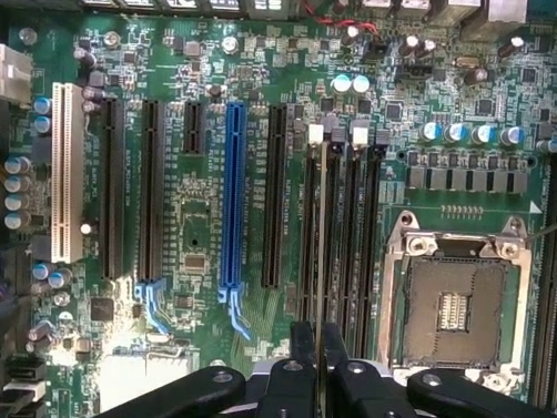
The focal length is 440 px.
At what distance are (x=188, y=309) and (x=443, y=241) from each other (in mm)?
135

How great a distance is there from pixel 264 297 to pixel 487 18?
16.4 centimetres

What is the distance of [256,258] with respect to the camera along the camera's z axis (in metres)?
0.22

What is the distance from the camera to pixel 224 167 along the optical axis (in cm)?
21.0

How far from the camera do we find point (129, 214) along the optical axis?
219 mm

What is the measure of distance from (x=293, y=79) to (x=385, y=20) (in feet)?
0.17

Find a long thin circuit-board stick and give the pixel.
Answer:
[321,232]

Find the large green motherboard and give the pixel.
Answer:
(183, 199)

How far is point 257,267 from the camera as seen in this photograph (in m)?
0.22

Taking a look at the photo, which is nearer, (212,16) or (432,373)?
(432,373)

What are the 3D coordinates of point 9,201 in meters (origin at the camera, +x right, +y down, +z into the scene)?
(-0.129, -0.004, 0.208)

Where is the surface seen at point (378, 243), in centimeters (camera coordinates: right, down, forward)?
(5.1, 1.7, 22.2)

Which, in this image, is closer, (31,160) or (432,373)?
(432,373)

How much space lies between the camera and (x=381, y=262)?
0.730 feet

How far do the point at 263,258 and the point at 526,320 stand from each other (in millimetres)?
142

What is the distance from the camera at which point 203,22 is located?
0.21m

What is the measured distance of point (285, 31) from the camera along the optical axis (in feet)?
0.70

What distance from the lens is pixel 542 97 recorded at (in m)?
0.22

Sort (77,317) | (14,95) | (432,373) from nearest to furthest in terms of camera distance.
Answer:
(432,373)
(14,95)
(77,317)
